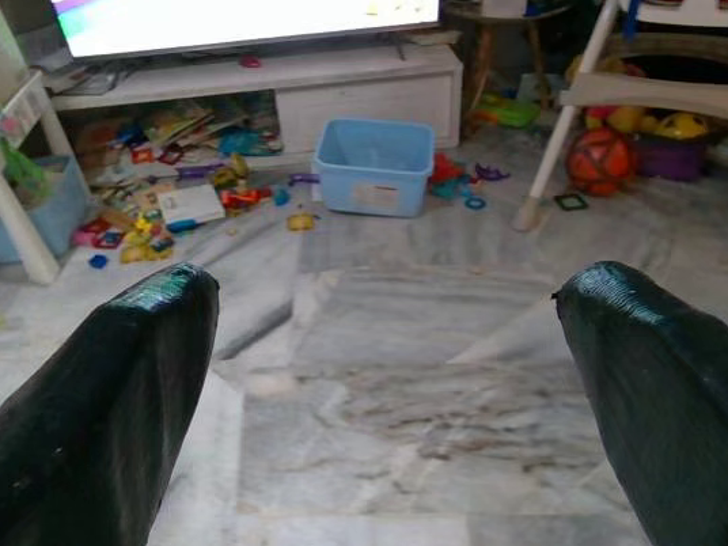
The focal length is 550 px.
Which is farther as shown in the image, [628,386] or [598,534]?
[598,534]

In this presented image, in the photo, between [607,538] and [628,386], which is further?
[607,538]

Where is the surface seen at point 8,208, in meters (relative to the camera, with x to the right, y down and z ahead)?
(-0.830, -0.151, 1.252)

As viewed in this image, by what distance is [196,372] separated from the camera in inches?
3.75

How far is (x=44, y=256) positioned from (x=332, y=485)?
949 millimetres

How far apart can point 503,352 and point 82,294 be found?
3.329 feet

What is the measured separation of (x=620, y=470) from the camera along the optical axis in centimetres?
9.1

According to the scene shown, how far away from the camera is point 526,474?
3.106 feet

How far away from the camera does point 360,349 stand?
1.17 metres

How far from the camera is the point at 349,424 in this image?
1.03 metres

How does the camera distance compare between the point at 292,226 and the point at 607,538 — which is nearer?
the point at 607,538

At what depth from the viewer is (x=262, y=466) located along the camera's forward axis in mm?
980

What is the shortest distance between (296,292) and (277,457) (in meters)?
0.42

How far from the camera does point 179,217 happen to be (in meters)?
1.52

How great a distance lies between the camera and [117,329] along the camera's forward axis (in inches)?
2.73

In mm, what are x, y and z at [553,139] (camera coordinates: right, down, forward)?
(472, -336, 1384)

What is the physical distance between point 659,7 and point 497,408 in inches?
36.69

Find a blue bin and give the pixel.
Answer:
[375, 166]
